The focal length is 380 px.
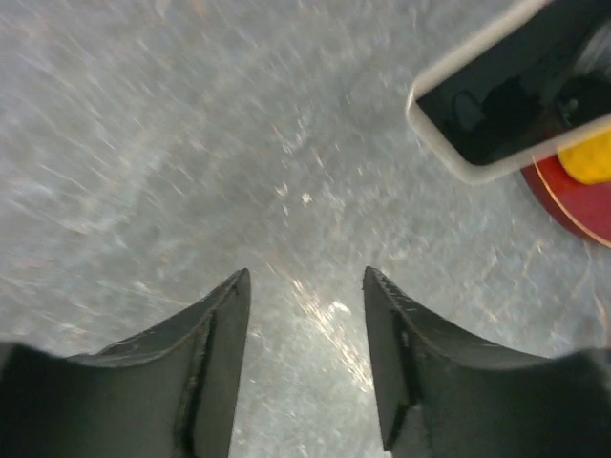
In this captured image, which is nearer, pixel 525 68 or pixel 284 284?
pixel 525 68

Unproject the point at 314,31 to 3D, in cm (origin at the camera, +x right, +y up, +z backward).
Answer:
(0.4, 20.9, -39.0)

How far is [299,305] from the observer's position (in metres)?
0.34

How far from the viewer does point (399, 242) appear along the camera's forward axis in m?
0.37

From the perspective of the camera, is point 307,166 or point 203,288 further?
point 307,166

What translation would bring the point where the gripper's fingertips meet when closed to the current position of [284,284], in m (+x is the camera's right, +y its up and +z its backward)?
(-0.022, -0.030, -0.185)

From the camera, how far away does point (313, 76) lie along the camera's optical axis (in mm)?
380

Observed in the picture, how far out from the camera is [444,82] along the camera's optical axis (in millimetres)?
198

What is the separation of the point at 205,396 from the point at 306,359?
0.25 m

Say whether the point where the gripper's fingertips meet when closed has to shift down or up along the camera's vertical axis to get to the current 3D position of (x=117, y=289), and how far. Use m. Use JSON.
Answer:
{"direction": "down", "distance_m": 0.029}

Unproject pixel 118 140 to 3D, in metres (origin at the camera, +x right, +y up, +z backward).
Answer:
(-0.164, 0.076, -0.316)

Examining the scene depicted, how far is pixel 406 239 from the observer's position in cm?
37.7

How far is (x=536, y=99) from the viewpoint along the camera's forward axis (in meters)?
0.19

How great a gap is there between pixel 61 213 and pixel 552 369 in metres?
0.34

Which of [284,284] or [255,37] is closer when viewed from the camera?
[284,284]

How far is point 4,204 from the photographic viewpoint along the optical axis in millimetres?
285

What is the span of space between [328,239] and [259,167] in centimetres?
9.3

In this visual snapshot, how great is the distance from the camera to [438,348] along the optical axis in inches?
2.89

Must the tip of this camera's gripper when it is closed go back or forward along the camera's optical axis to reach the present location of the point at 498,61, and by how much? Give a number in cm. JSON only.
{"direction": "forward", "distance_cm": 3.0}

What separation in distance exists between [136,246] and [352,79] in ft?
0.88

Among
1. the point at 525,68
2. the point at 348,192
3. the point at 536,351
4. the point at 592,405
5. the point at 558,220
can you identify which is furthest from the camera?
the point at 558,220

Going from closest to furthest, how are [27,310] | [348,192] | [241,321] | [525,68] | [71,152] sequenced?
[241,321] → [525,68] → [27,310] → [71,152] → [348,192]

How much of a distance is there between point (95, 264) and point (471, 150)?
0.938ft

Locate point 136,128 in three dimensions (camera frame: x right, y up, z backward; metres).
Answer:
(-0.151, 0.088, -0.322)

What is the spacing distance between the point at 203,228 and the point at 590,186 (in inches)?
18.13

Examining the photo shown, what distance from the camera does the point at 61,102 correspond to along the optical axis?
309 mm

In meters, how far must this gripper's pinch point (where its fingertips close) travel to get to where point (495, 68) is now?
0.14
